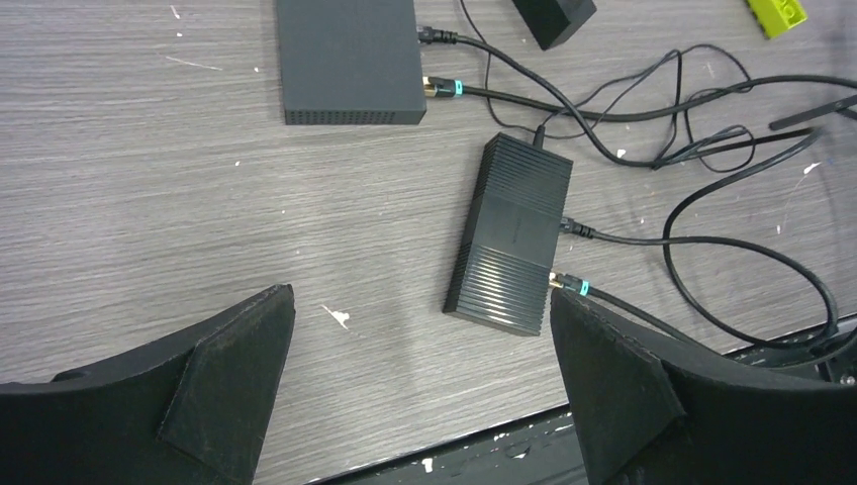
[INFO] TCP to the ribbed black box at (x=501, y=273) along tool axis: 10.0 cm
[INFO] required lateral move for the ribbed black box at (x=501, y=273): Right
